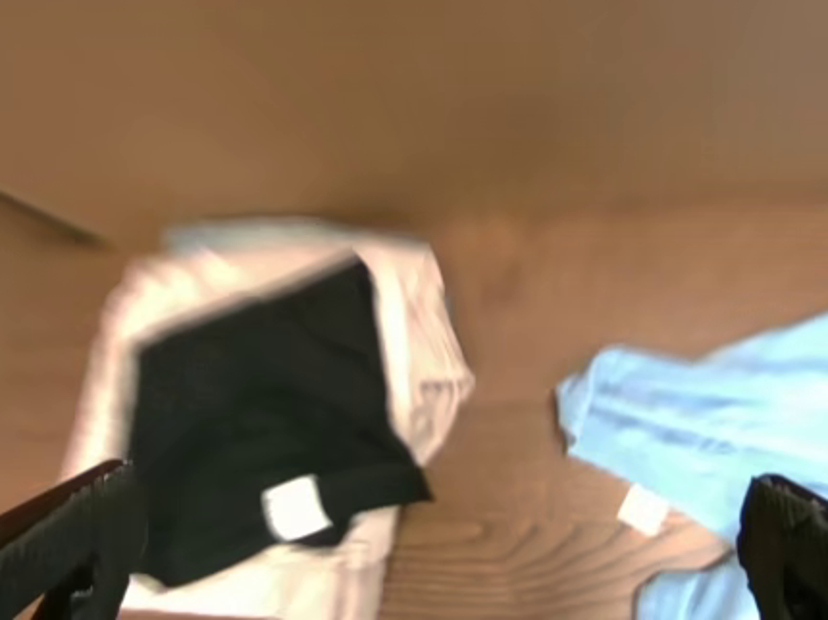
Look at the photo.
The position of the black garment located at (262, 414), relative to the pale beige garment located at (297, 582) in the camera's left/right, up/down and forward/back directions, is 0.022 m left, 0.105 m up and 0.003 m forward.
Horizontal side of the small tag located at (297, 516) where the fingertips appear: right
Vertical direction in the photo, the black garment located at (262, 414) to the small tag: down.
